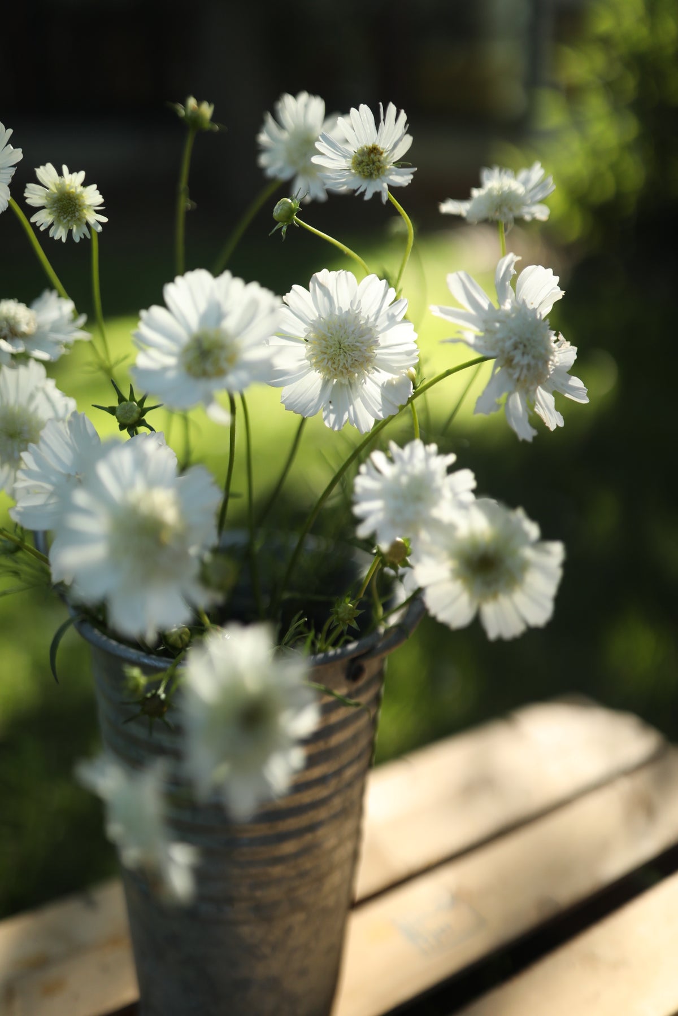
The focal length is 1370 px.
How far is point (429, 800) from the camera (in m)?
0.85
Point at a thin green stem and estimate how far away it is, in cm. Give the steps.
Location: (352, 460)
Edge pixels: (273, 614), (476, 357)
Size in the image = √((476 - 273)² + (614 - 357)²) = 328 px
Actual size ≈ 12.5 cm
Distance from the camera = focal length · actual size / size in the image = 1370 · 12.5 / 328 = 52.2 cm
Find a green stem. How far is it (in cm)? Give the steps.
Location: (250, 512)
Edge pixels: (242, 394), (260, 616)
Size in the image = √((260 - 242)² + (616 - 394)²) = 223 px
Actual size ≈ 9.7 cm
Distance from the camera = focal length · actual size / size in the image = 1370 · 9.7 / 223 = 59.6 cm
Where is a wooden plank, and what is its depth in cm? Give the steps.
Location: (491, 783)
Edge pixels: (363, 841), (637, 719)
Size in the image = √((637 - 363)² + (841 - 719)²) = 300 px
Actual size ≈ 19.0 cm
Distance from the camera = focal length · actual size / size in the image = 1370 · 19.0 / 300 = 86.8 cm
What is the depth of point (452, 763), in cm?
88.2
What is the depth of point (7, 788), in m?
0.95
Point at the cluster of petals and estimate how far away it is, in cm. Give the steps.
Location: (138, 538)
Edge pixels: (134, 637), (140, 436)
Size in the image = √((140 - 134)² + (637 - 436)²) = 201 px
Actual size ≈ 6.3 cm
Distance from the camera = focal length · actual size / size in the image = 1370 · 6.3 / 201 = 42.9 cm
